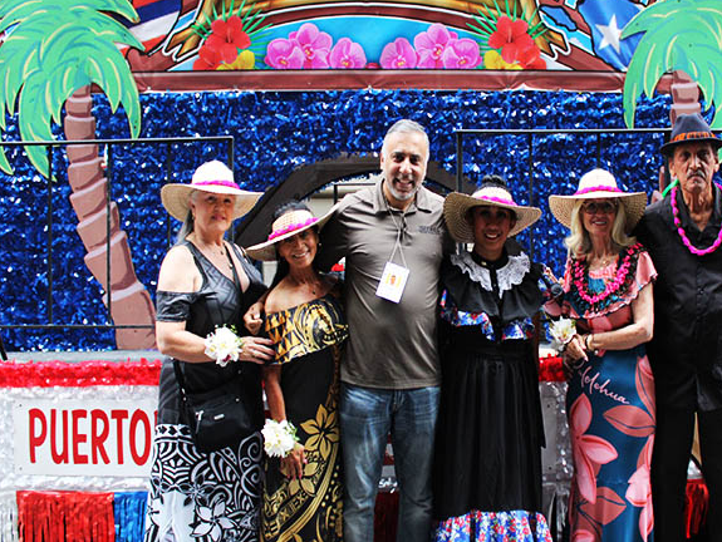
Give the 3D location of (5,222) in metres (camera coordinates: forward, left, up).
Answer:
(5.66, 2.36, 0.32)

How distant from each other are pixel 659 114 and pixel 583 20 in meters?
0.79

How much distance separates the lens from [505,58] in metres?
5.34

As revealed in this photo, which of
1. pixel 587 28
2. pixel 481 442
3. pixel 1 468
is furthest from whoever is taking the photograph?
pixel 587 28

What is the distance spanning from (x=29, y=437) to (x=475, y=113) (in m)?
3.29

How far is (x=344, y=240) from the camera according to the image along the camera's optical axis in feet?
11.1

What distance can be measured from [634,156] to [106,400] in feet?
12.1

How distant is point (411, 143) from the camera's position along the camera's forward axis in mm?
3272

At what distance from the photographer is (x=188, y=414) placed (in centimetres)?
329

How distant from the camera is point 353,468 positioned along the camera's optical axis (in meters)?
3.30

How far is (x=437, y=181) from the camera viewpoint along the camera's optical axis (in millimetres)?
5601

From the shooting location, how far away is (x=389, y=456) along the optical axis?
3876 millimetres

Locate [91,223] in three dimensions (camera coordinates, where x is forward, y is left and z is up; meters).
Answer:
(5.55, 1.77, 0.31)

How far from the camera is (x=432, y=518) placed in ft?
10.9

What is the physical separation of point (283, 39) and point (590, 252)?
289 cm

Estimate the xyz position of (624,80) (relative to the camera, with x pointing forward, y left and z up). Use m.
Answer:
(5.29, -1.72, 1.24)

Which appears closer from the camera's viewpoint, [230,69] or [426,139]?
[426,139]

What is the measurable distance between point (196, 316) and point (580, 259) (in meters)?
1.58

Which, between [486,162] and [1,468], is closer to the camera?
[1,468]

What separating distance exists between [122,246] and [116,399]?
78.3 inches

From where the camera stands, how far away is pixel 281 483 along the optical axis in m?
3.28

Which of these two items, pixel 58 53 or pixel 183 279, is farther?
pixel 58 53

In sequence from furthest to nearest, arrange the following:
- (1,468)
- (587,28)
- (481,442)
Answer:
(587,28)
(1,468)
(481,442)
